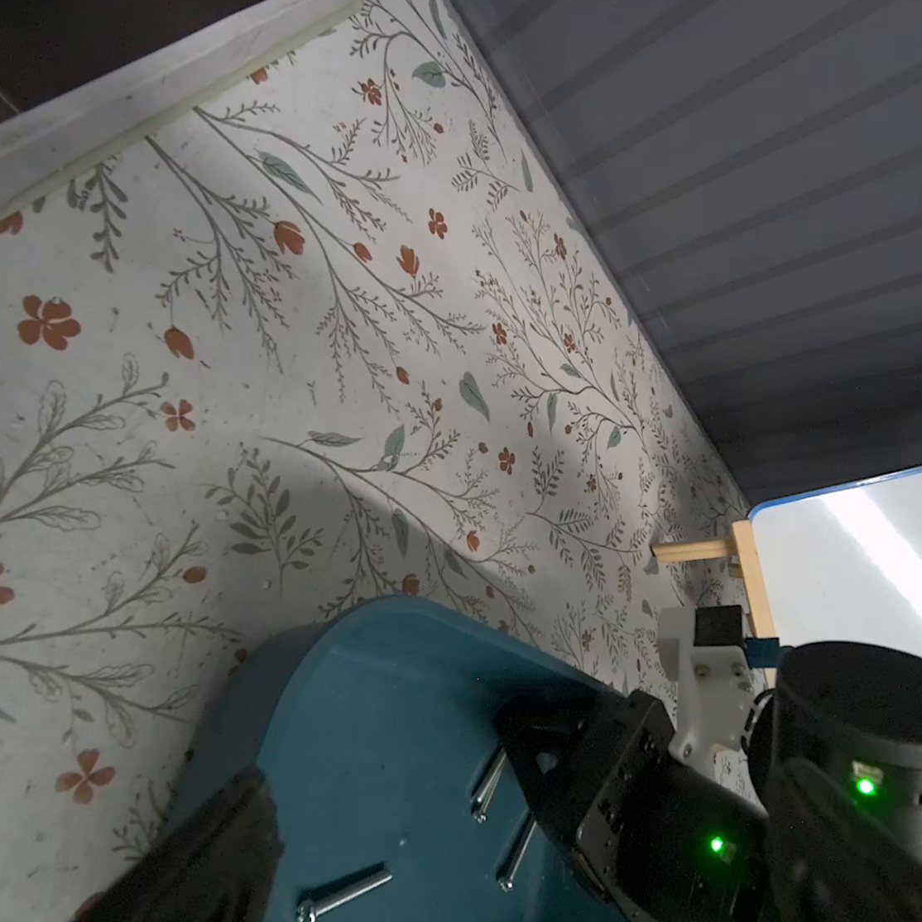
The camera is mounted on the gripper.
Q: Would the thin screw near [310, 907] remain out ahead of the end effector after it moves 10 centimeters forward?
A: no
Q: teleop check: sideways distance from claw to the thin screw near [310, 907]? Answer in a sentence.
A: For the fingers to line up with the thin screw near [310, 907], the hand should shift 7.7 centimeters left.
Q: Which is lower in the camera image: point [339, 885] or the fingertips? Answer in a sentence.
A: Point [339, 885] is lower in the camera image.
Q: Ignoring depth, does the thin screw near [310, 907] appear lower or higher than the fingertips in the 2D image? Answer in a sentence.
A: The thin screw near [310, 907] is lower in the 2D image.
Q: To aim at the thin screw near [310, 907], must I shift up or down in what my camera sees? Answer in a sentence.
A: In the camera picture, the vertical way to aim at the thin screw near [310, 907] is down.
